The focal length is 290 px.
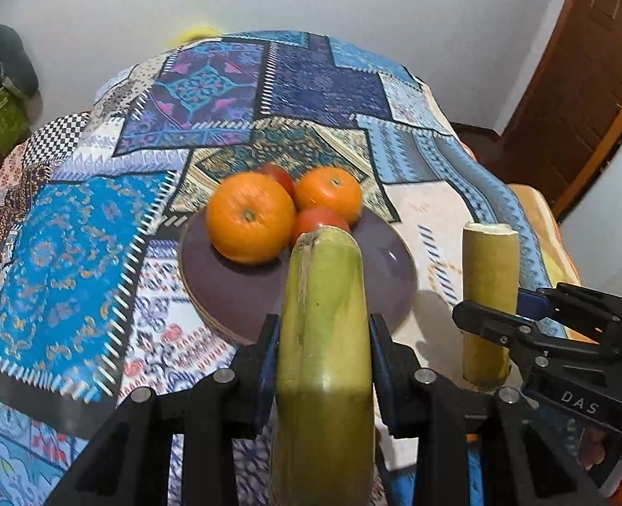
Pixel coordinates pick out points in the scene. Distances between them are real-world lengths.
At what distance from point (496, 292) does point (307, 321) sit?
11.3cm

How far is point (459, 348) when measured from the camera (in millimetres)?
201

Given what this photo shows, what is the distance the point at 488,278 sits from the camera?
0.137 metres

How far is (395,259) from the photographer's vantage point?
0.245 meters

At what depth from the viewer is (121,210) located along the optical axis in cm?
24.9

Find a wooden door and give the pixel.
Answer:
(594, 66)

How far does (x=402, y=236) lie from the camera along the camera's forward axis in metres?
0.272

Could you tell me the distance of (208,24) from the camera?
865 mm

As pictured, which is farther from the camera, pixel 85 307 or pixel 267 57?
pixel 267 57

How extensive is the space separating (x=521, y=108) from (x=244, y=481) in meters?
2.388

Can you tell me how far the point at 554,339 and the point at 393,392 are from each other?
100 millimetres

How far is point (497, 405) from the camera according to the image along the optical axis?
0.058 m

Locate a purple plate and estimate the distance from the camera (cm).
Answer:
(233, 294), 19.9 cm

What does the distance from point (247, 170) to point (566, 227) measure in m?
1.378

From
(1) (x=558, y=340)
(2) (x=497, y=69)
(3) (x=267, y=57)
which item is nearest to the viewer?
(1) (x=558, y=340)

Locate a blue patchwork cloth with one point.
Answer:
(71, 252)

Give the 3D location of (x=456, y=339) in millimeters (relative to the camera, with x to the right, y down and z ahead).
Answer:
(120, 72, 207)

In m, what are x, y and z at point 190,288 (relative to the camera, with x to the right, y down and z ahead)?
(-0.080, 0.023, 0.176)

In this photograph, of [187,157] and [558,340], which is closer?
[558,340]

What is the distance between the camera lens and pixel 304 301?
0.337ft
